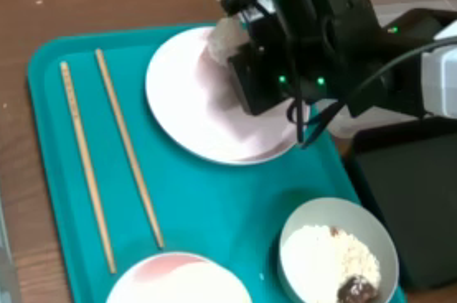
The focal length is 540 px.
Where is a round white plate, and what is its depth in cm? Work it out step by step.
Position in the image: (195, 106)
Endpoints: (158, 51), (272, 159)
Apparent size = √((272 - 158)² + (159 - 51)²) = 157 px
Actual size ≈ 17.5 cm
Distance from the camera = focal length · actual size / apparent size = 540 · 17.5 / 157 = 60.2 cm
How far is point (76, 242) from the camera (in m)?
0.487
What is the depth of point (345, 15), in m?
0.428
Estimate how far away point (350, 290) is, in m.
0.510
